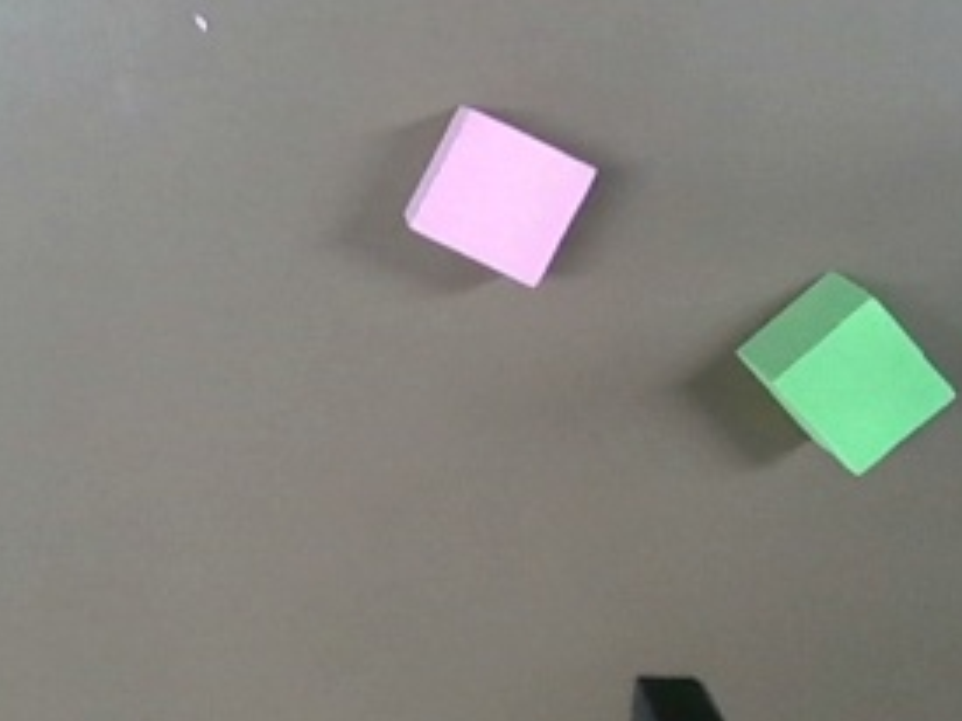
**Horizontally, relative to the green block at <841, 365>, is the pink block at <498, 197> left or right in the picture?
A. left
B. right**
A

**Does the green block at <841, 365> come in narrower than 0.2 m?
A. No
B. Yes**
B

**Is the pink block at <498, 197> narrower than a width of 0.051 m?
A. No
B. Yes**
A

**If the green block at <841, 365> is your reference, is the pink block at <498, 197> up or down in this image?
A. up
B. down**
A

